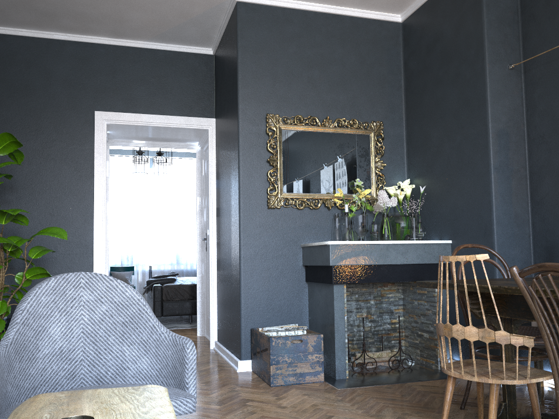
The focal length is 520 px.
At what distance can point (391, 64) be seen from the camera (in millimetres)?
4626

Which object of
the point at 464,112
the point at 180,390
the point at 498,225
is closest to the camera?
the point at 180,390

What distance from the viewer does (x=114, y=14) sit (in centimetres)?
460

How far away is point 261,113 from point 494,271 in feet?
6.99

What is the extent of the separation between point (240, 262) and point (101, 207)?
64.2 inches

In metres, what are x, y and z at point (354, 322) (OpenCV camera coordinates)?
(0.62, 0.92, 4.24)

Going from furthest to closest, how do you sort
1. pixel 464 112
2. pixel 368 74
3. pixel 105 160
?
pixel 105 160
pixel 368 74
pixel 464 112

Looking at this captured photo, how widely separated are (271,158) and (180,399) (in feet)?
8.96

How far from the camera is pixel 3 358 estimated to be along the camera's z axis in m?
1.58

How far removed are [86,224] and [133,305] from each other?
319 cm

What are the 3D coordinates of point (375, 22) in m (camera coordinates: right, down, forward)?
(0.84, -1.65, 4.62)

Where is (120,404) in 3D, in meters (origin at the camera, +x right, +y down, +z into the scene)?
(-0.33, 0.40, 1.08)

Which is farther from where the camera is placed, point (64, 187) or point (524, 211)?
point (64, 187)

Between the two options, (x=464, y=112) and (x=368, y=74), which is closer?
(x=464, y=112)

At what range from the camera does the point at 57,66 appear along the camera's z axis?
4.93 meters

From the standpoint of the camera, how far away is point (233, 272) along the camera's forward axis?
14.1 feet

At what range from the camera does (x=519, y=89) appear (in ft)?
11.9

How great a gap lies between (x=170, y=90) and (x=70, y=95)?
0.92 m

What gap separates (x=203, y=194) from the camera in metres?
6.05

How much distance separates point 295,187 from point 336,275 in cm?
91

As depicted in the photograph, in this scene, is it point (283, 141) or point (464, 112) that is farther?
point (283, 141)

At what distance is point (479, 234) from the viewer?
3604mm

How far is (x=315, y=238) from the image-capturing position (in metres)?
4.26
